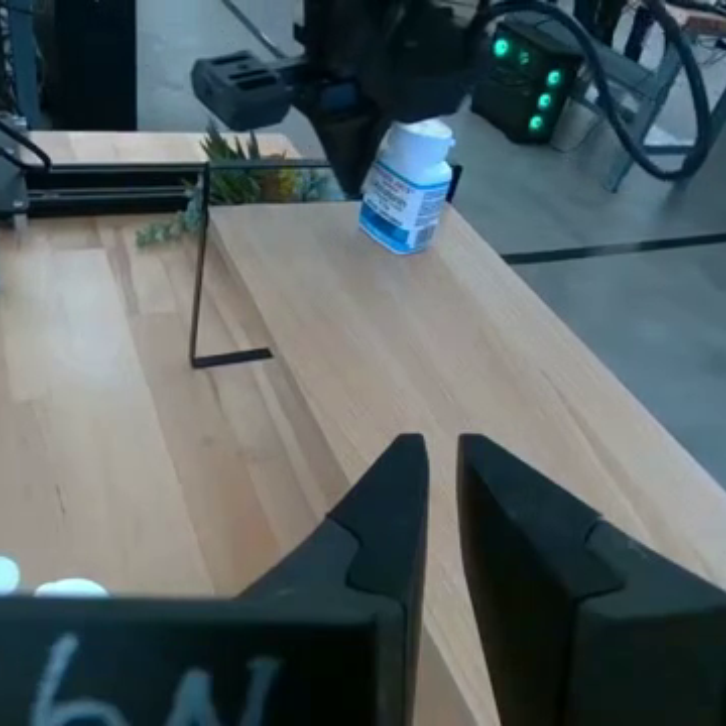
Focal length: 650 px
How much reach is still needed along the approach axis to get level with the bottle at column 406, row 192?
Approximately 346 mm.

